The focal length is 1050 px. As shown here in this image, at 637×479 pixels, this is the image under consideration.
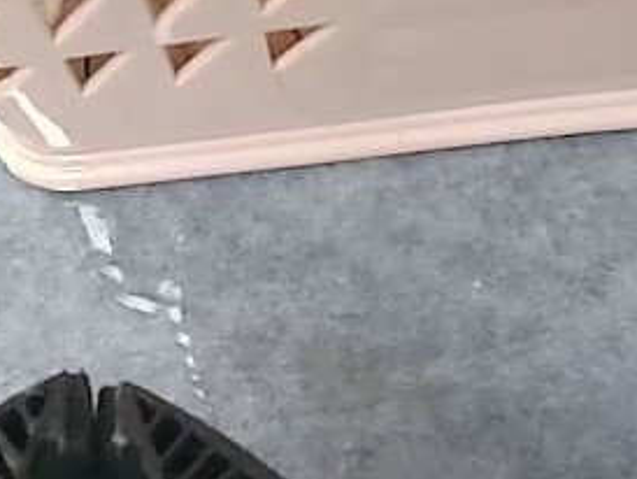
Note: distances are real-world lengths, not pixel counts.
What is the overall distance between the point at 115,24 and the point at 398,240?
2.53 inches

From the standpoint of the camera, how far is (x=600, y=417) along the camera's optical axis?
17.1 centimetres

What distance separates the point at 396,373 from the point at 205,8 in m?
0.07

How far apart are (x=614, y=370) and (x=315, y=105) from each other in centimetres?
6.4

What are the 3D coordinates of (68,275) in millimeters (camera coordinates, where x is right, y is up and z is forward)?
(-45, -7, 187)

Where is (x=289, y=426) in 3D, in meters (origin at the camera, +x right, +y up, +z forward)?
(-0.005, -0.031, 0.173)

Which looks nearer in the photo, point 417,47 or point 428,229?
point 417,47

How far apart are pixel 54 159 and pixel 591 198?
0.310ft

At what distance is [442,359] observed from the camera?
176 millimetres

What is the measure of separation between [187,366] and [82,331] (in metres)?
0.02

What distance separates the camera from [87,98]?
16.9 centimetres

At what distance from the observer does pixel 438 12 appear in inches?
6.15

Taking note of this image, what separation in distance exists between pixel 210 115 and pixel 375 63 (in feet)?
0.10

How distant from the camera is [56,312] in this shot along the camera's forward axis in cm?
18.4

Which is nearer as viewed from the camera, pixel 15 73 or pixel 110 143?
pixel 15 73

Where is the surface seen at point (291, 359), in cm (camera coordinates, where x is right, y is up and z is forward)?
(-0.5, -2.0, 17.8)

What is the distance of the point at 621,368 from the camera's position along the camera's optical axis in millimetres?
174

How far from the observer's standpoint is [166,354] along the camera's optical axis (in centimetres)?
17.9

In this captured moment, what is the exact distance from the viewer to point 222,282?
7.25 inches

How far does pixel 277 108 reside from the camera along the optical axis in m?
0.18

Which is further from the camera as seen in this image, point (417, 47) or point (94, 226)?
point (94, 226)
